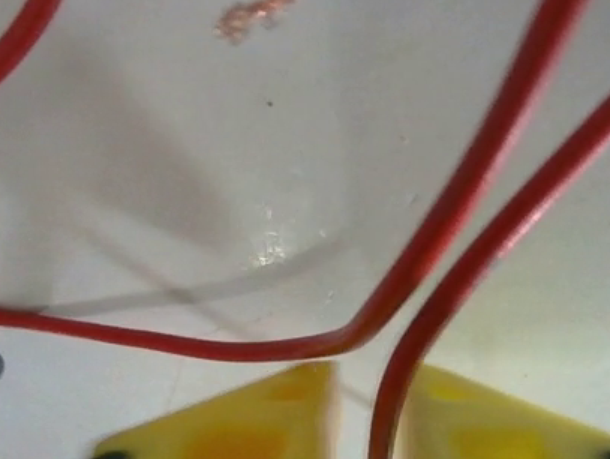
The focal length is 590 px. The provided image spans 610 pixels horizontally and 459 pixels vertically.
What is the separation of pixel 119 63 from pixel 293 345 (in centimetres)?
5.6

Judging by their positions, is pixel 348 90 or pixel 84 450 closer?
pixel 348 90

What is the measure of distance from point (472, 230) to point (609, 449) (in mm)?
33

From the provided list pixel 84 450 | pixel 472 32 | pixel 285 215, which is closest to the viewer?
pixel 472 32

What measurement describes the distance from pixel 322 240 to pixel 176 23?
0.039 m

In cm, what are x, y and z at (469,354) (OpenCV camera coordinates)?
(2.8, 2.1, 9.9)

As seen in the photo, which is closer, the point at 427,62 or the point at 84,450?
the point at 427,62

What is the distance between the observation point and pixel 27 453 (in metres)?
0.167

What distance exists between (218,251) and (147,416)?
0.188 feet

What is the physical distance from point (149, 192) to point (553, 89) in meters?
0.064

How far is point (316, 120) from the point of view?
8.1cm

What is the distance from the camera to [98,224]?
106 mm

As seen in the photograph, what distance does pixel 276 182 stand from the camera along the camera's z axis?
0.294ft

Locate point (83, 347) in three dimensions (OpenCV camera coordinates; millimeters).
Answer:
(-46, 24, 130)

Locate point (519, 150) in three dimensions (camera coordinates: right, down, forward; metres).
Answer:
(0.028, -0.010, 0.075)

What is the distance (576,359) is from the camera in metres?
0.093

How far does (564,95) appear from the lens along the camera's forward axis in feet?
0.225

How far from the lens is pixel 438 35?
6.9cm

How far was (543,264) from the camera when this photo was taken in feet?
0.276

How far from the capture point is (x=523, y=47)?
0.219 feet

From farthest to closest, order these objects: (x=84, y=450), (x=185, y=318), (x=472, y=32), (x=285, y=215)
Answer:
(x=84, y=450) > (x=185, y=318) > (x=285, y=215) > (x=472, y=32)

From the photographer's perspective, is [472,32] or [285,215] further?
[285,215]

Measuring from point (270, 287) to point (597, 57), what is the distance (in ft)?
0.207
